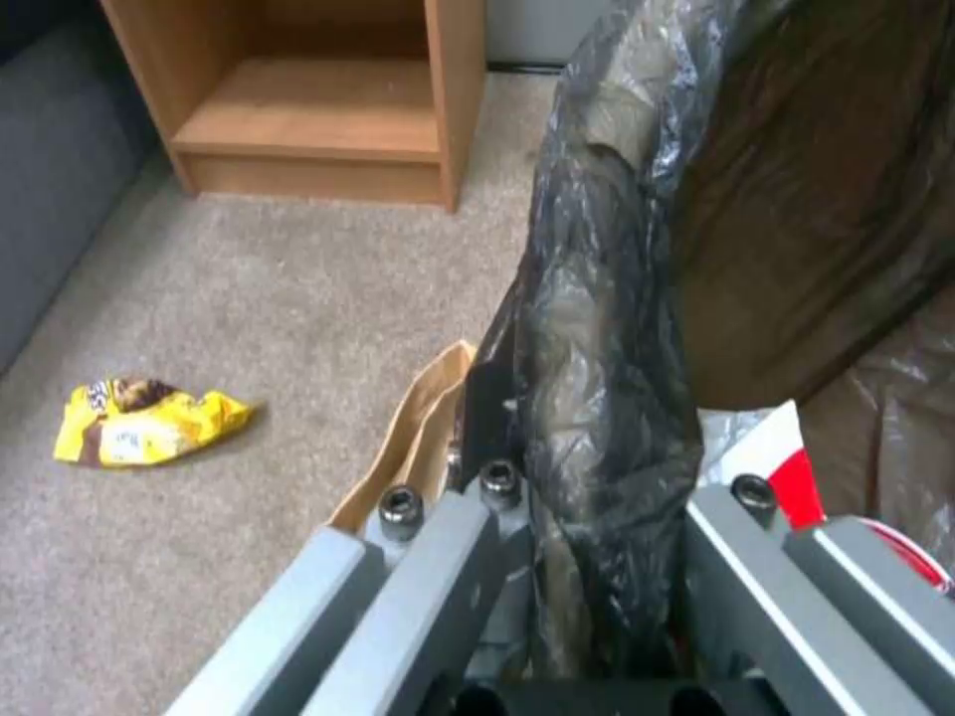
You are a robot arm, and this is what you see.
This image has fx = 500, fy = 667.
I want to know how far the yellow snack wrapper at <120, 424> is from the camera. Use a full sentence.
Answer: The yellow snack wrapper at <120, 424> has a depth from the camera of 45.5 cm.
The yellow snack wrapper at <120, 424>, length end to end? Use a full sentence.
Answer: Taking its longest dimension, the yellow snack wrapper at <120, 424> measures about 17.2 cm.
